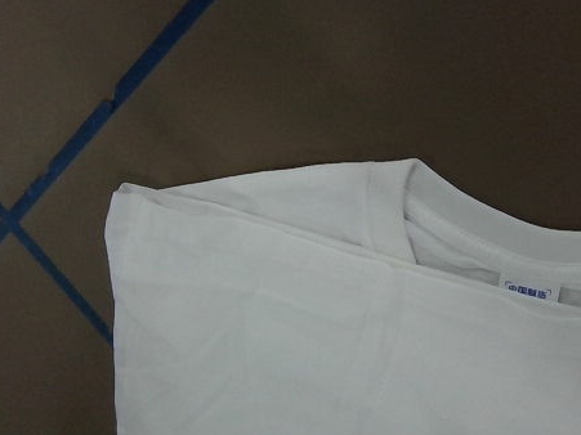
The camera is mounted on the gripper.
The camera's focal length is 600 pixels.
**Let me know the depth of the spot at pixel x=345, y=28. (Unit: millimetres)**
293 mm

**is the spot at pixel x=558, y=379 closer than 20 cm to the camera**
No

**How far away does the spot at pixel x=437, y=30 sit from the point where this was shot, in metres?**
0.278 m

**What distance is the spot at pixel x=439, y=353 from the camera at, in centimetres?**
32.8 cm

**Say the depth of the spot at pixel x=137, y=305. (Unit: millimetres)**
399 mm

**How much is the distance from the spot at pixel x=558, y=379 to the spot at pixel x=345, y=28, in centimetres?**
21.1 cm

